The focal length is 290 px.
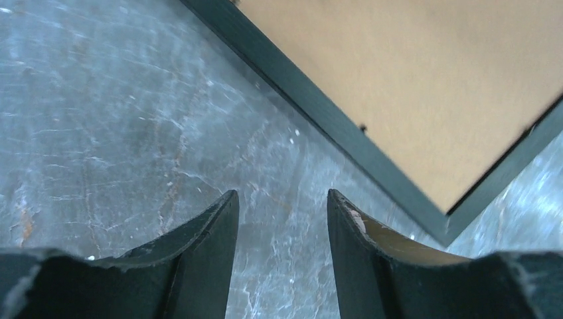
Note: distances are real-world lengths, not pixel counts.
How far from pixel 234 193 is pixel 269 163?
0.258 feet

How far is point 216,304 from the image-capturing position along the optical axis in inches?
3.81

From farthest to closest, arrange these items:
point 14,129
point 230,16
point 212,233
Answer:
point 14,129 > point 230,16 > point 212,233

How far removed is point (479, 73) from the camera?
0.209 meters

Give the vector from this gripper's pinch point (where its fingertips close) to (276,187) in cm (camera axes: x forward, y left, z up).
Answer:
(7.2, 0.5, -0.2)

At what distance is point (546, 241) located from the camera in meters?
0.252

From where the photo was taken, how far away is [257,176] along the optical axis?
0.717 feet

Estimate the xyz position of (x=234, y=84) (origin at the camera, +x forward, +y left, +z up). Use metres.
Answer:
(0.206, 0.037, 0.054)

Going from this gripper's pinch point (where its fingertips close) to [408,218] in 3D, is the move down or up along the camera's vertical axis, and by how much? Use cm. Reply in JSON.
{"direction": "down", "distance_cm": 2.9}

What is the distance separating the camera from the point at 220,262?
0.104 m

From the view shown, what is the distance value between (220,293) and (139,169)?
0.142 m

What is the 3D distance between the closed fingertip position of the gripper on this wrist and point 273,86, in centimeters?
8.0

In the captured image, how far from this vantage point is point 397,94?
20.3 cm

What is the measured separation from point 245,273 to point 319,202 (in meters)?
0.083

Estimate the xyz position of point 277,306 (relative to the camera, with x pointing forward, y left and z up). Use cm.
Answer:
(23.9, 0.7, -12.2)

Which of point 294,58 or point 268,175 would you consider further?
point 268,175

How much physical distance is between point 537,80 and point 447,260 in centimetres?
23.4

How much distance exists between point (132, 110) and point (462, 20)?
24.2 cm

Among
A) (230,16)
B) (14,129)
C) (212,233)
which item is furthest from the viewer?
(14,129)

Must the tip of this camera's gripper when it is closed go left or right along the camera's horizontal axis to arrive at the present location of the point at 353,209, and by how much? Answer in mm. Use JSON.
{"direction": "right", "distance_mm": 28}

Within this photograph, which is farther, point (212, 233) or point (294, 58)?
point (294, 58)

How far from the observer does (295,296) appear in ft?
0.783

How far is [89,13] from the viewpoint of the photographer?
7.48 inches

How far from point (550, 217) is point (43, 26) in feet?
1.378

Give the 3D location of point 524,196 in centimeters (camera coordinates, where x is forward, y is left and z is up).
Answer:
(24.3, -20.4, -3.1)

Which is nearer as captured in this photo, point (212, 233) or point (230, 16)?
point (212, 233)

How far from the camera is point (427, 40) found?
199mm
